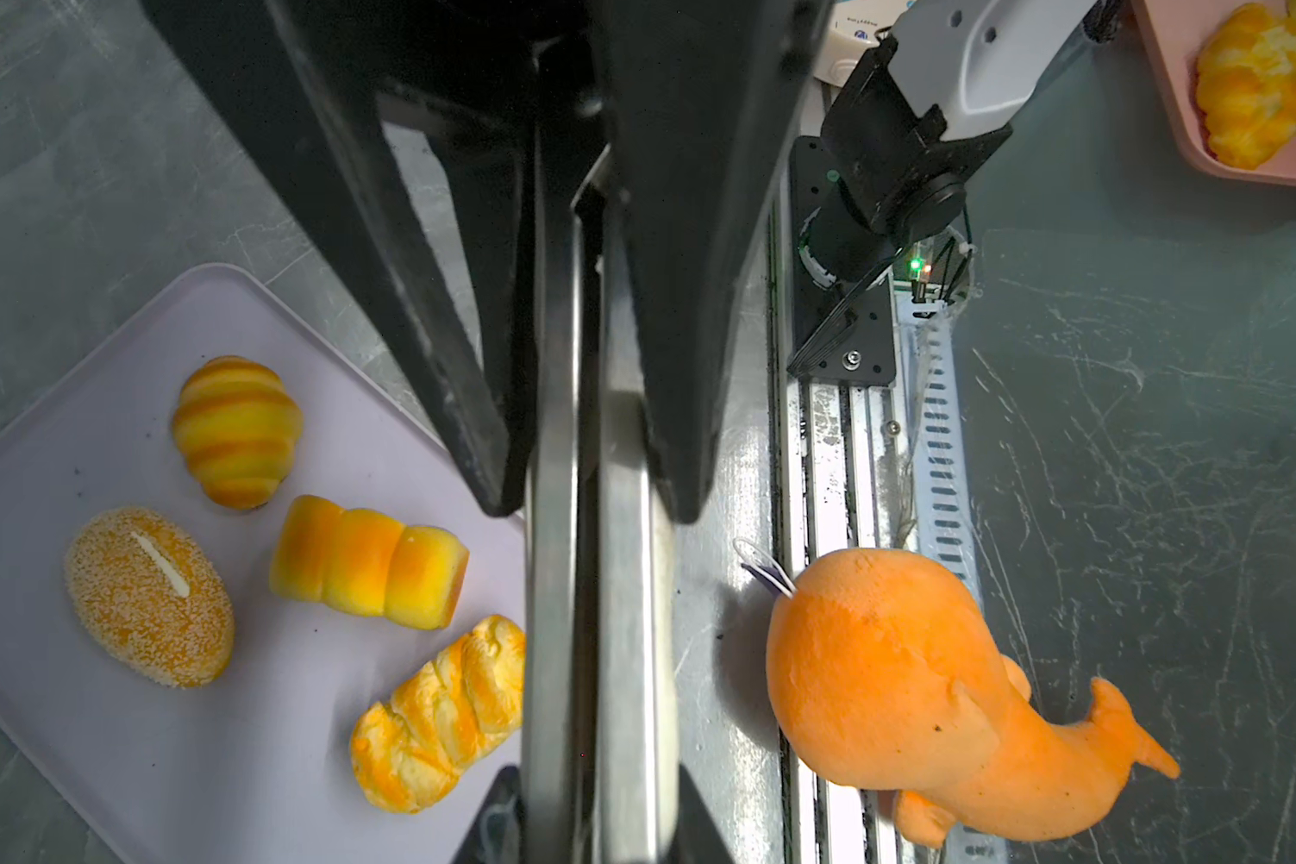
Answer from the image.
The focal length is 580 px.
1. how far apart the ridged croissant at column 234, row 432 and the lilac tray at column 69, row 445
A rough figure will do.
13 cm
2. length the speckled bun please
A rough figure will do.
10 cm
3. How far do you reckon the twisted roll at column 440, row 714 is from the pink tray at column 1173, row 53? A rough figure will do.
76 cm
4. Tell me the actual length of the blocky loaf. A rough figure will do.
10 cm
